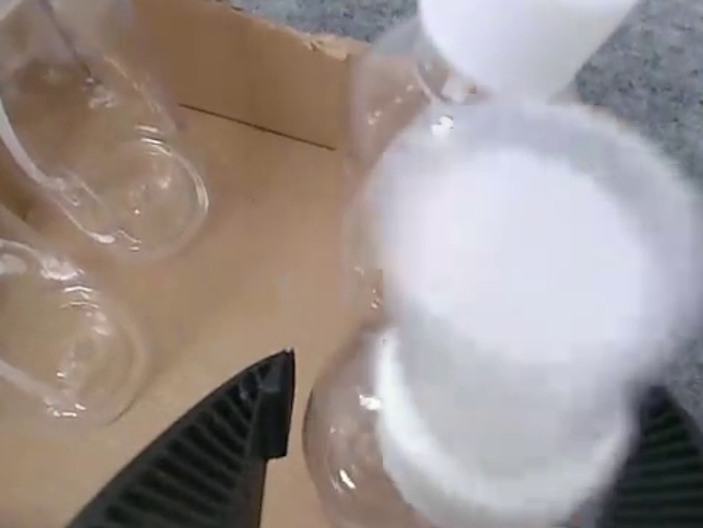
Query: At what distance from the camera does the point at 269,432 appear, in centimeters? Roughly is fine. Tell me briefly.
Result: Maybe 12 cm.
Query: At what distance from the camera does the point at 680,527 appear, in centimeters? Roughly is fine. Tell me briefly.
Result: Maybe 8 cm.
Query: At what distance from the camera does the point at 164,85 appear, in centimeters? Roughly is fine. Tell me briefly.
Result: Maybe 20 cm.
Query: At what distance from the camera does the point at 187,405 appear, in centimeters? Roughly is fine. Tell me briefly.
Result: Maybe 18 cm.
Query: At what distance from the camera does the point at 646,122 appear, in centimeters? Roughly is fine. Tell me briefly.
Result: Maybe 21 cm.
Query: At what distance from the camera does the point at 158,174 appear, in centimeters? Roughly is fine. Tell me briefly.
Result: Maybe 20 cm.
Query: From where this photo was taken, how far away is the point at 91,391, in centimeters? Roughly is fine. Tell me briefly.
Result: Depth: 18 cm.
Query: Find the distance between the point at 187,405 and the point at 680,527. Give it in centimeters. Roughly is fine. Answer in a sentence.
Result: It's about 13 cm.
